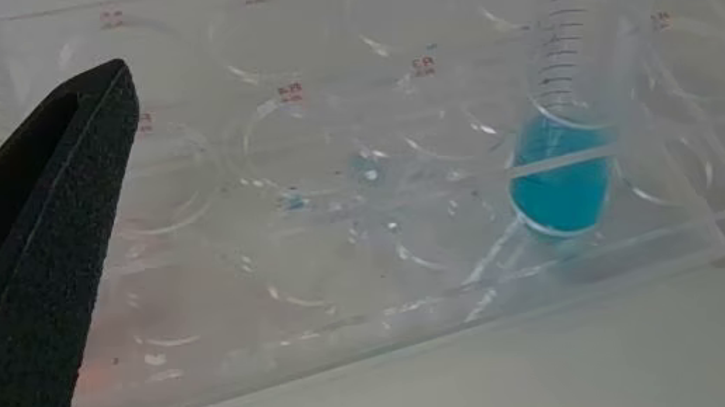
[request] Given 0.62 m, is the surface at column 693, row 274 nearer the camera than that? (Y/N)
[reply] Y
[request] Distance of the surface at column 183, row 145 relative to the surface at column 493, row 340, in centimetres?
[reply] ~12.0 cm
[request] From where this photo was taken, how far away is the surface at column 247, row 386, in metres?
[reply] Close to 0.263 m.
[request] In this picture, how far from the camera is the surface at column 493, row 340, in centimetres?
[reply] About 27.8 cm.
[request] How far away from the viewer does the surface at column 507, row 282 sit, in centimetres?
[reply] That's 28.8 cm.
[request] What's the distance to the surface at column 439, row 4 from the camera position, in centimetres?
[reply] The camera is 35.5 cm from the surface at column 439, row 4.
